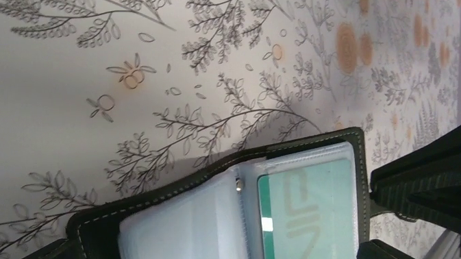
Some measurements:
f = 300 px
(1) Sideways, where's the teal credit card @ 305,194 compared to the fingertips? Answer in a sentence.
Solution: The left/right displacement of the teal credit card @ 305,194 relative to the tool tip is 4 centimeters right.
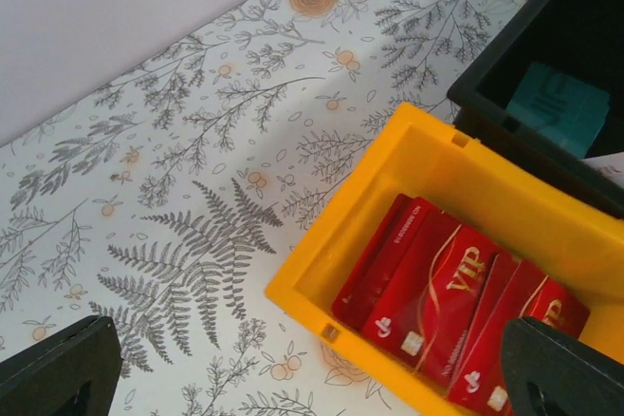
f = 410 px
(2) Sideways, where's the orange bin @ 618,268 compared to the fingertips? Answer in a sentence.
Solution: The left/right displacement of the orange bin @ 618,268 relative to the tool tip is 15 centimeters right.
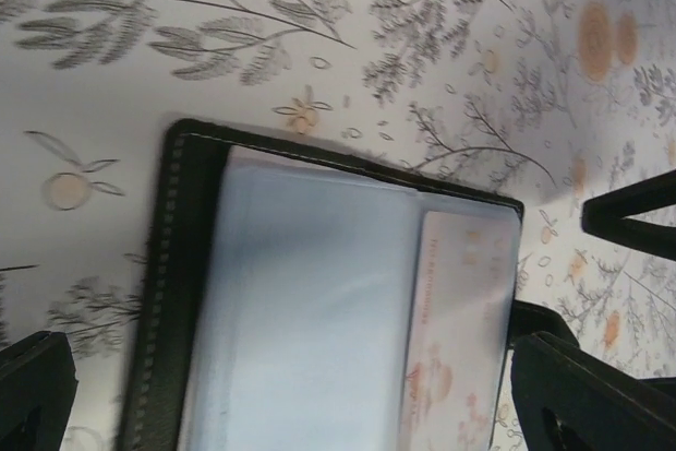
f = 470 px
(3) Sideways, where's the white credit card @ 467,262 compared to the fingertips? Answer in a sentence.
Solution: The left/right displacement of the white credit card @ 467,262 relative to the tool tip is 6 centimeters right.
